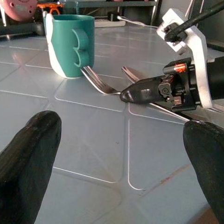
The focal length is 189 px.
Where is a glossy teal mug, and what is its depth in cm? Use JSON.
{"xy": [70, 44], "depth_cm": 28.9}
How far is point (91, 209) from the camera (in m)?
0.135
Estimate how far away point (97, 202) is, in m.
0.140
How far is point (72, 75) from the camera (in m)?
0.322
